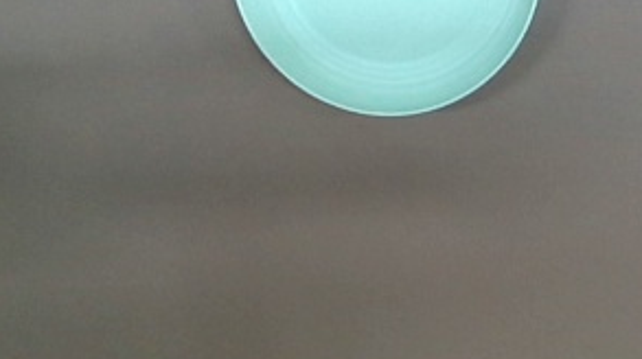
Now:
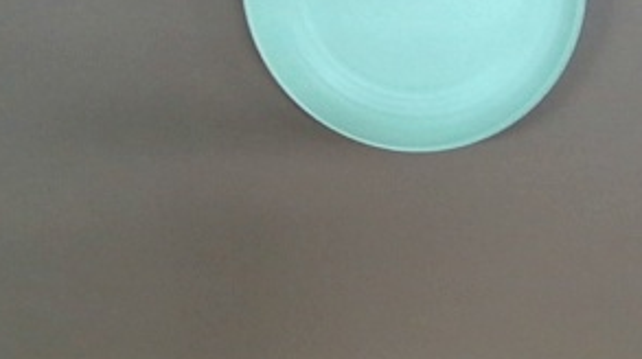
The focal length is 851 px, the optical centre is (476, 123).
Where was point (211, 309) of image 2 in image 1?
[216, 282]
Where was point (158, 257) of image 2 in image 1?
[166, 232]
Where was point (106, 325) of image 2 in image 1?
[120, 300]
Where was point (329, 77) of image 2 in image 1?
[314, 52]
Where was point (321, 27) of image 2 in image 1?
[304, 5]
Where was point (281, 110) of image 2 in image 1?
[272, 87]
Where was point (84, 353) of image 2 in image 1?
[101, 329]
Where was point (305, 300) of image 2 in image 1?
[303, 270]
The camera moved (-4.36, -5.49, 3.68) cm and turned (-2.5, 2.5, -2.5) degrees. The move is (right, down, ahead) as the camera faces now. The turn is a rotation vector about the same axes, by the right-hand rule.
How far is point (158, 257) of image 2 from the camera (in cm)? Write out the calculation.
Same point in image 1: (166, 232)
Lens distortion: small
Corrected for the turn = (166, 232) rotated by (2.5, -2.5, 2.5) degrees = (121, 181)
Disparity in y = 181 - 257 = -76 px
Pixels from centre = 181 - 123 = 58 px
Depth = (focal length * move down - pixels from centre * move ahead) / disparity = (851 * (-5.49) - 58 * 3.68) / (-76) = (-4671.99 - 213.44) / (-76) = -4885.43 / (-76) = 64.3 cm
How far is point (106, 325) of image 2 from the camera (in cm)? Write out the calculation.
Same point in image 1: (120, 300)
Lens distortion: small
Corrected for the turn = (120, 300) rotated by (2.5, -2.5, 2.5) degrees = (72, 248)
Disparity in y = 248 - 325 = -77 px
Pixels from centre = 248 - 123 = 125 px
Depth = (focal length * move down - pixels from centre * move ahead) / disparity = (851 * (-5.49) - 125 * 3.68) / (-77) = (-4671.99 - 460) / (-77) = -5131.99 / (-77) = 66.6 cm
